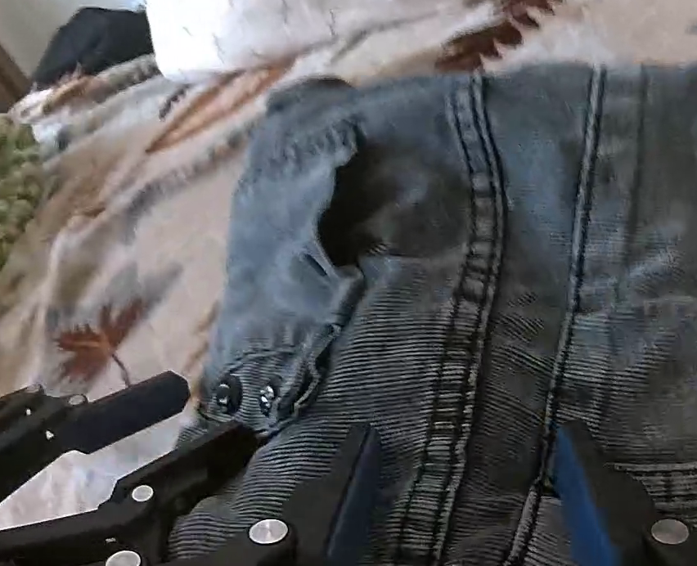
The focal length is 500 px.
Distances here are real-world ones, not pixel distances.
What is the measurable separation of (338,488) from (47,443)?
0.448ft

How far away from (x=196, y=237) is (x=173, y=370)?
0.325ft

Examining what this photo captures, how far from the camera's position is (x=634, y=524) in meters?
0.065

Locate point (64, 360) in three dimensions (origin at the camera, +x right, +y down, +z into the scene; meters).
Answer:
(-0.210, 0.051, 0.319)

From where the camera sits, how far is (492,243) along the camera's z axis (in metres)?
0.136

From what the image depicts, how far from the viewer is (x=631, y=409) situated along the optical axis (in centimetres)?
10.1

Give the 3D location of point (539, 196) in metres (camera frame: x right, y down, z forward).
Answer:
(0.056, -0.026, 0.139)

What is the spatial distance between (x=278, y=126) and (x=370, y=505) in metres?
0.163

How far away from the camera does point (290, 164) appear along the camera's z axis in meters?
0.187

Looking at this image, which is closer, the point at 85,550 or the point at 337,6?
the point at 85,550

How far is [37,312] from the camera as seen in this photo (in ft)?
1.182

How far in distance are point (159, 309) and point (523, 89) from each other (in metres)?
0.239

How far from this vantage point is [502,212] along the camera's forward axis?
0.464 ft

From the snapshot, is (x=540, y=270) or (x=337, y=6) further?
(x=337, y=6)

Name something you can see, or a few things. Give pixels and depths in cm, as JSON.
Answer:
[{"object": "dark garment", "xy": [92, 44], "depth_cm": 61.5}]

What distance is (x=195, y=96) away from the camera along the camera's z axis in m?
0.498

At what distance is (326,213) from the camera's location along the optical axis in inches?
6.27

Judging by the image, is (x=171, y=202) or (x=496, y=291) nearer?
(x=496, y=291)
